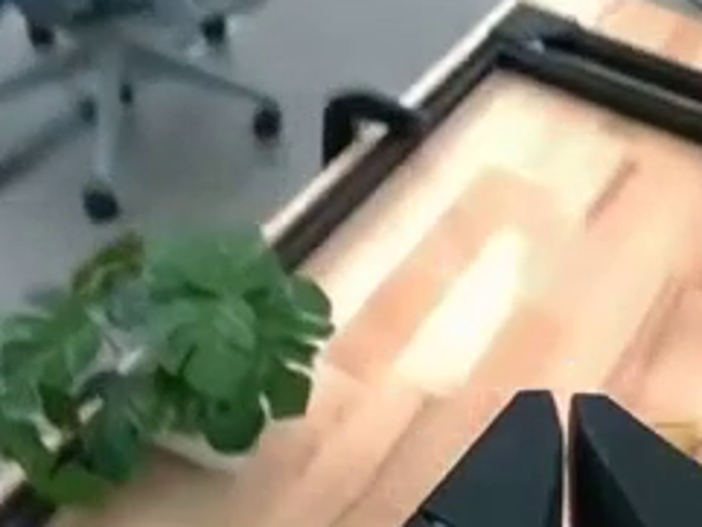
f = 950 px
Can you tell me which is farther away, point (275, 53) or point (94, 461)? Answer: point (275, 53)
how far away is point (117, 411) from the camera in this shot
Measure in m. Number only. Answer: 0.47
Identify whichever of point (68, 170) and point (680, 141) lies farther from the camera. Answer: point (68, 170)
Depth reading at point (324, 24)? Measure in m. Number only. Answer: 2.17
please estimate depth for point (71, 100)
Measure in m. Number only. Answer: 2.05
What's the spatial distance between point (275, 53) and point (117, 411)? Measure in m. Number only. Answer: 1.71
